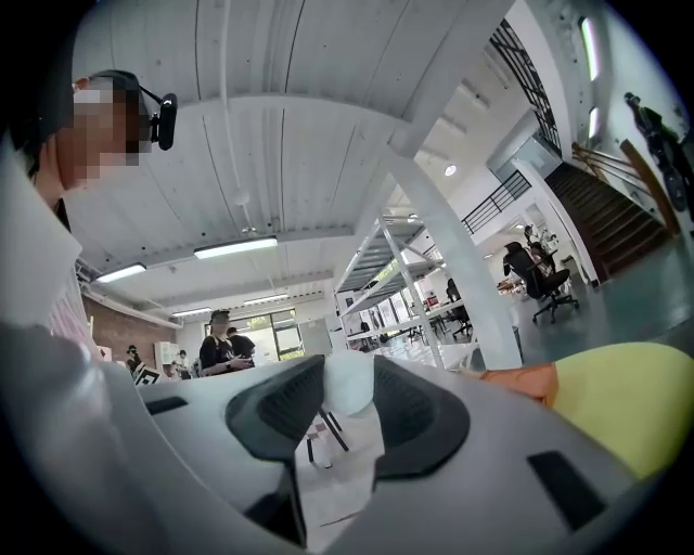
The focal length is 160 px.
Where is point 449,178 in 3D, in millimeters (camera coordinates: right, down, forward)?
(4467, -4367, 6112)

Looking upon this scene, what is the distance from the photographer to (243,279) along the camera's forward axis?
382.9 centimetres

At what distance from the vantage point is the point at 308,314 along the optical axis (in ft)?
19.536

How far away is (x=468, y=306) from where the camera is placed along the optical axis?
1.209 m

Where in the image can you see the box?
(521, 382)

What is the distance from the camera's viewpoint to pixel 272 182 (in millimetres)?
1825

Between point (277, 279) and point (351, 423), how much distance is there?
3935 mm

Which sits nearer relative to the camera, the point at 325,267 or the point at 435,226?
the point at 435,226

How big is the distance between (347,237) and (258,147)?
2.229 meters

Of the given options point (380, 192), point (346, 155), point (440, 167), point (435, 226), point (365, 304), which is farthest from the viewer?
point (440, 167)

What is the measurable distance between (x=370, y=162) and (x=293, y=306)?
545.2 centimetres

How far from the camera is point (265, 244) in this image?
89.89 inches

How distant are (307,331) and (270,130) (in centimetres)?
580.5

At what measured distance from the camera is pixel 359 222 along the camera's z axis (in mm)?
2907

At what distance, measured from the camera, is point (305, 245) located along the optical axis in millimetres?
3419

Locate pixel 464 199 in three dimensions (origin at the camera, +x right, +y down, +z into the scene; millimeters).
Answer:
(5363, -3513, 6392)

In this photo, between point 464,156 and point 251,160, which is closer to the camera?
point 251,160

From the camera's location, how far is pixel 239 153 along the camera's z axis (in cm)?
131.9
